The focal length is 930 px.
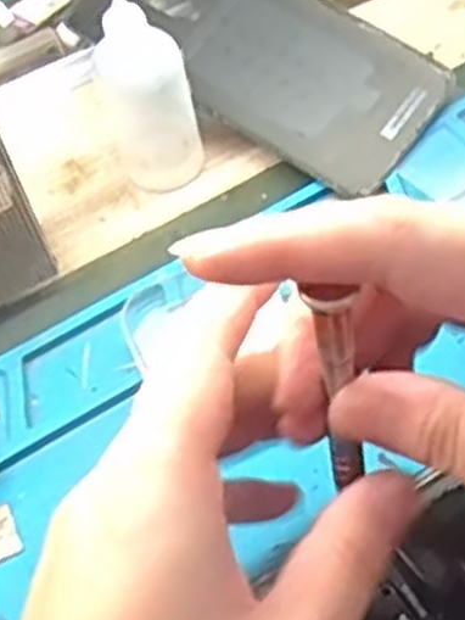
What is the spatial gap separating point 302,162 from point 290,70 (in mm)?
48

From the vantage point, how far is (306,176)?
1.266ft

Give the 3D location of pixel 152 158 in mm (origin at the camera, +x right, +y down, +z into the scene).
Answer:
(-32, -61, 386)

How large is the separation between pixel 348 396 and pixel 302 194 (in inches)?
6.73

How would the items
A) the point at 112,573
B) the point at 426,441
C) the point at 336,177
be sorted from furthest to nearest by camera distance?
the point at 336,177
the point at 426,441
the point at 112,573

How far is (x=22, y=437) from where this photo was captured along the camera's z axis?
0.34 metres

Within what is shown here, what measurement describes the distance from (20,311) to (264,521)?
147mm

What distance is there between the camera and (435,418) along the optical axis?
0.22 m

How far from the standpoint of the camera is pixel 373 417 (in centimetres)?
22.4

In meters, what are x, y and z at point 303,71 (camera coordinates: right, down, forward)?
(0.031, -0.102, 0.404)

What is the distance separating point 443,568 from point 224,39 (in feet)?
0.81

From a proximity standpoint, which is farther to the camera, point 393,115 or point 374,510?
point 393,115

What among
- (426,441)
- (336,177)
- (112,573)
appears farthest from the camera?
(336,177)

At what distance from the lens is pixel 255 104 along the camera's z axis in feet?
1.30

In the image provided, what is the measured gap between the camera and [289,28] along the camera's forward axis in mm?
412

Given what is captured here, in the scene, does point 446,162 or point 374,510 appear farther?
point 446,162

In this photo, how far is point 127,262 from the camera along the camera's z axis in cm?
37.7

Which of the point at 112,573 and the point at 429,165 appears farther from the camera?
the point at 429,165

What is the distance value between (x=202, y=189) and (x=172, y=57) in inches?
2.21

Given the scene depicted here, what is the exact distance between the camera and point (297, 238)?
0.20 m

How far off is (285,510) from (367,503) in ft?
0.19

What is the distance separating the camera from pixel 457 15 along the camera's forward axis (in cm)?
44.1

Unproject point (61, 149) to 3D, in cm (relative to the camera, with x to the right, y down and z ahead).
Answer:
(-7.5, -7.1, 42.4)
